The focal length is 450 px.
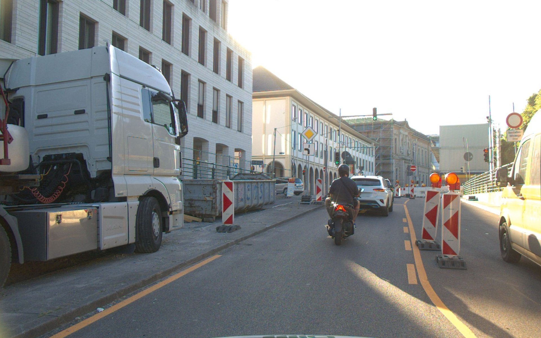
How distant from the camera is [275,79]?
197 feet

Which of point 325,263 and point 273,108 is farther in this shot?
point 273,108

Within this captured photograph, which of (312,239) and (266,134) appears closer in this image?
(312,239)

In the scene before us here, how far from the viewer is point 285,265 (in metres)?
7.58

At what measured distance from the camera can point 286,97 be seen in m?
53.7

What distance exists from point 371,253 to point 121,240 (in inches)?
182

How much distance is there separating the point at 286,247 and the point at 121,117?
13.6 ft

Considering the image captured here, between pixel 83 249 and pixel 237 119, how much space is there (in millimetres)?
32899

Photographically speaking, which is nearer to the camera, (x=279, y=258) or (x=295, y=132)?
(x=279, y=258)

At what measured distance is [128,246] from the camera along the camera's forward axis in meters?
7.54

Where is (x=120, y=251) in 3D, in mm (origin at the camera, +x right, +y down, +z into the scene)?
(-2555, 1347, 7544)

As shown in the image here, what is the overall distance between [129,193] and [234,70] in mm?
32030

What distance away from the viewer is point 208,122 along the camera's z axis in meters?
33.6

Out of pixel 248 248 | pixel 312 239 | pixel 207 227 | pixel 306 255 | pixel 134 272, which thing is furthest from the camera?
pixel 207 227

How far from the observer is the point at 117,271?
6.49m

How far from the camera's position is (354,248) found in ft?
30.7

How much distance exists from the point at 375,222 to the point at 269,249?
6.39 metres

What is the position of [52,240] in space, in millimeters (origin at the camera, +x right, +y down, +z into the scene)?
(-2845, 905, 5824)

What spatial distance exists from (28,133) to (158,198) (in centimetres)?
274

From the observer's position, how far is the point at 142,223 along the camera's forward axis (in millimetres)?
7785

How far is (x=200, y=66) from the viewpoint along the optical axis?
3254 centimetres

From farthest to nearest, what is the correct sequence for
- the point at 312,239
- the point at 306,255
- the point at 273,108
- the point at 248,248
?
1. the point at 273,108
2. the point at 312,239
3. the point at 248,248
4. the point at 306,255

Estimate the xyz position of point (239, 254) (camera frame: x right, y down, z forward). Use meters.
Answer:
(-0.65, 1.57, 8.44)
